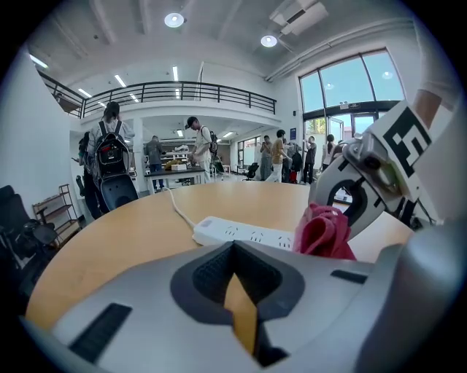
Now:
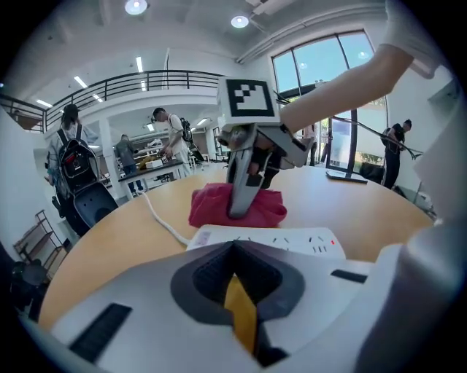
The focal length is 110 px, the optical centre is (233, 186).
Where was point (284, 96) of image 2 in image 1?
[309, 116]
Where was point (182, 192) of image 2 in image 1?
[202, 194]
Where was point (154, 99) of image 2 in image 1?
[186, 108]
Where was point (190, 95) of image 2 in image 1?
[219, 108]
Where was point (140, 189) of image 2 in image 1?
[161, 187]
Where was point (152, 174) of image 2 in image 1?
[175, 176]
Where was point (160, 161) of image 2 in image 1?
[184, 165]
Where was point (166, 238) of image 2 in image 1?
[181, 222]
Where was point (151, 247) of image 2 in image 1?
[169, 226]
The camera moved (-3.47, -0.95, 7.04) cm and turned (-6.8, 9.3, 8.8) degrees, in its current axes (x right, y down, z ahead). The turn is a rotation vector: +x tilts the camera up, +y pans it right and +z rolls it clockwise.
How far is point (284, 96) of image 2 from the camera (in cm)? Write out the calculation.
Match in image 1: (309, 116)
Lens distortion: too large to triangulate
Depth: about 326.5 cm
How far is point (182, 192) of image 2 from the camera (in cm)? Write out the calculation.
Match in image 1: (202, 194)
Lens distortion: small
Without the rotation = (202, 194) rotated by (6.8, -9.3, -8.8) degrees = (183, 187)
Shift in y = 187 - 192 = -5 px, too small to triangulate
Depth: about 35.3 cm
